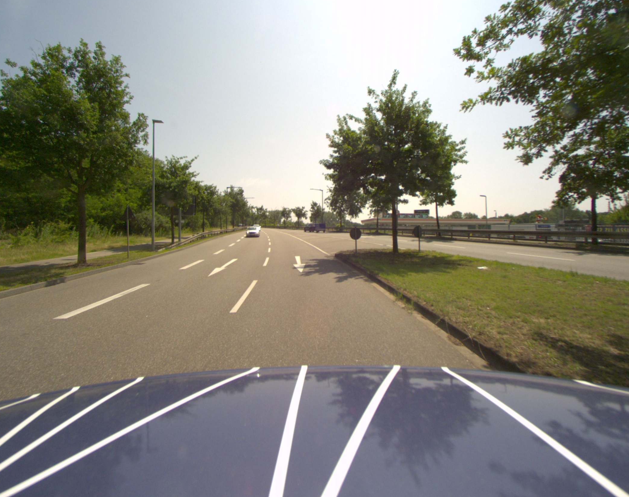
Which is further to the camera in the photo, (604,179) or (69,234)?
(69,234)

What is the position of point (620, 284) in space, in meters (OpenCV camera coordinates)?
(6.58, 0.76, 6.22)

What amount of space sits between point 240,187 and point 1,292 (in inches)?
1734

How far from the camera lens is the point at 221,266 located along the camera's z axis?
491 inches

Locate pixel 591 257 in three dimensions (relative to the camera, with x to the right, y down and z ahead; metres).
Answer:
(11.40, 0.32, 11.80)

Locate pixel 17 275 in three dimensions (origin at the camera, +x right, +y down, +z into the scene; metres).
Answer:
(-10.99, 0.98, 9.78)

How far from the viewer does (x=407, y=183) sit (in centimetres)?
1079

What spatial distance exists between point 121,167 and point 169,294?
7326mm

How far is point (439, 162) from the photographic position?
11191 millimetres

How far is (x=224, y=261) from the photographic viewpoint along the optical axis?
45.5 ft

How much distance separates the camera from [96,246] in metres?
19.6

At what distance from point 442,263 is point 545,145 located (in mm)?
7245

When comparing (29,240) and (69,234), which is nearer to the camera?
(29,240)

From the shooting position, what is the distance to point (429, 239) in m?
25.4

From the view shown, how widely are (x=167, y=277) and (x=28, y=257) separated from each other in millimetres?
9853

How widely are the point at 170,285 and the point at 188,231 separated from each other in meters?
35.4

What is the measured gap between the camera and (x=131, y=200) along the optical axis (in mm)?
29494

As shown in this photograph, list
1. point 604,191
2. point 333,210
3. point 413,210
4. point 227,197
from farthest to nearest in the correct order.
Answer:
point 413,210 > point 333,210 > point 227,197 > point 604,191

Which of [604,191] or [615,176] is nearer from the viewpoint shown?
[615,176]

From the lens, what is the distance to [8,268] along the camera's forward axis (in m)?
11.2

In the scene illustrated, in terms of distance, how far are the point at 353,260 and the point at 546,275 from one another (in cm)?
600

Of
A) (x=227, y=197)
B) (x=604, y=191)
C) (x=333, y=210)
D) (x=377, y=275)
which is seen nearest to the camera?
(x=377, y=275)

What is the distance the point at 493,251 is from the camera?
14.9 m
